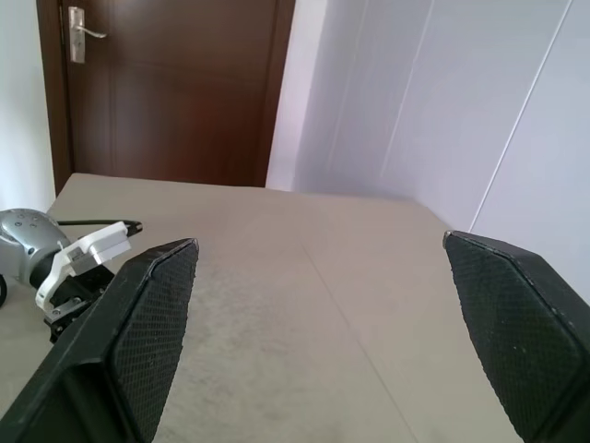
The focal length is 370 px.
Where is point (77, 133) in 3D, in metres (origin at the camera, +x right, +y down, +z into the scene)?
(-0.656, -0.271, 1.104)

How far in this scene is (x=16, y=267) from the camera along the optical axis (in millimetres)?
339

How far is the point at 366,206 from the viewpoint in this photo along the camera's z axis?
871 mm

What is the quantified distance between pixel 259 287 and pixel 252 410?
188 mm

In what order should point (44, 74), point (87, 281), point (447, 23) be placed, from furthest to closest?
point (44, 74)
point (447, 23)
point (87, 281)

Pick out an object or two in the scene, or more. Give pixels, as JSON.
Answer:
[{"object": "brown door", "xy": [166, 82]}]

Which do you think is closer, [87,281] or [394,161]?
[87,281]

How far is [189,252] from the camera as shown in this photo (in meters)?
0.10

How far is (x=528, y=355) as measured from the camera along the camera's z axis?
0.221 feet

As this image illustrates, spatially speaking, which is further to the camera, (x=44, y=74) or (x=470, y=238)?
(x=44, y=74)

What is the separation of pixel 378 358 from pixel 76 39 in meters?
1.14

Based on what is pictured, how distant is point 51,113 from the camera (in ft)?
3.54

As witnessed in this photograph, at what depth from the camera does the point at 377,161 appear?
1021 mm

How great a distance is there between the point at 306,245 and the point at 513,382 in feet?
1.84

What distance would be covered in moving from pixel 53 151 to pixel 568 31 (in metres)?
1.31

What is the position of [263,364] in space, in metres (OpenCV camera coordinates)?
(-0.029, 0.147, 0.375)

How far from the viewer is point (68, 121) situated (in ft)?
3.62

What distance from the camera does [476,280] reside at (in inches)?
3.37
